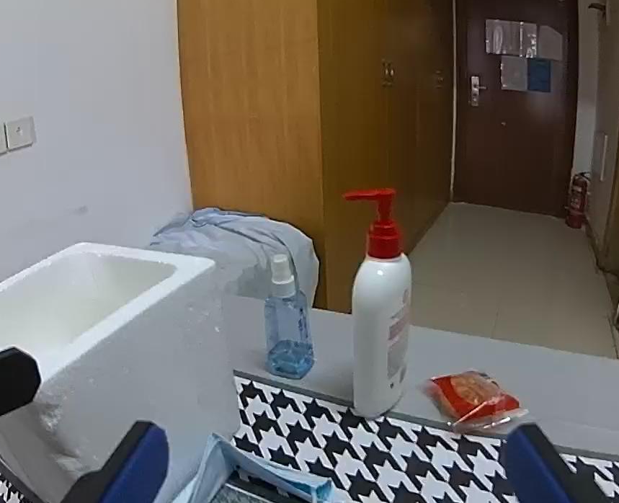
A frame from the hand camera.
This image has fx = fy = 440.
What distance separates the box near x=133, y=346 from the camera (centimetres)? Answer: roughly 24.9 cm
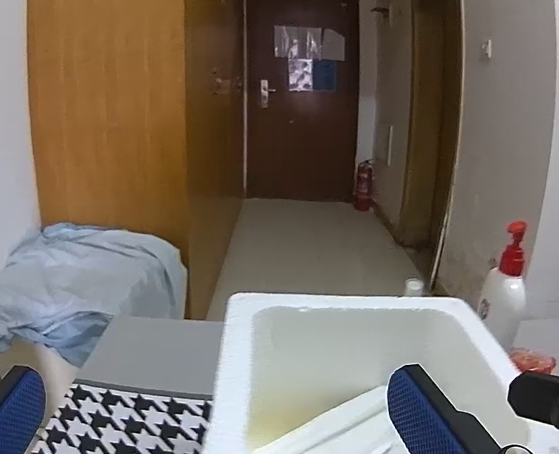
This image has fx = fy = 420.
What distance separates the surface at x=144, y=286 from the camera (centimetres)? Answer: roughly 117.6 cm
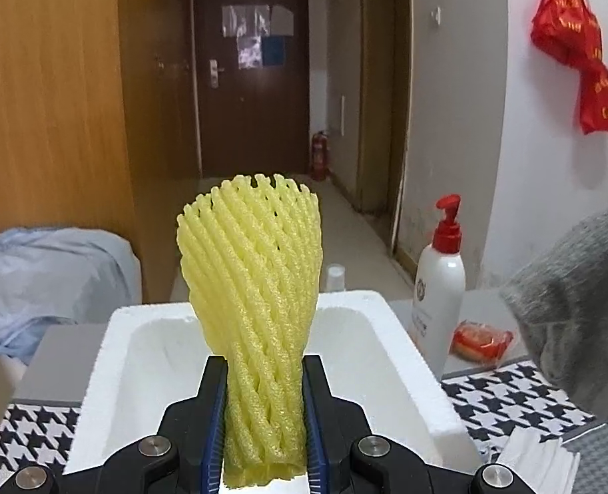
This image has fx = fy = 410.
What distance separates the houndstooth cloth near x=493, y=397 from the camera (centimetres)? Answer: roughly 38.9 cm
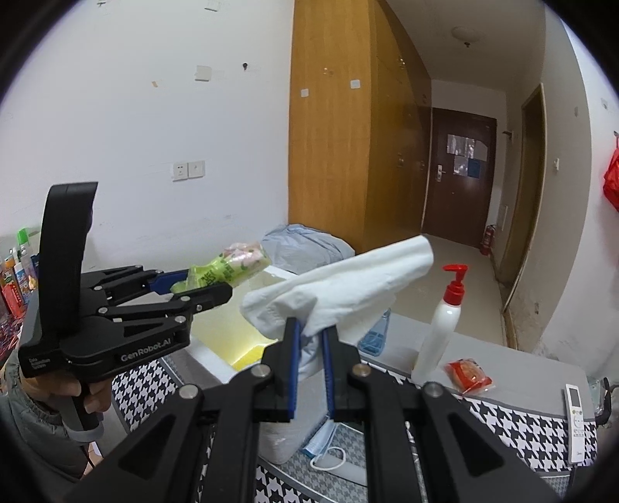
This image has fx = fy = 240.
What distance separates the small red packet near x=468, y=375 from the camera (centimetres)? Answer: roughly 29.1 cm
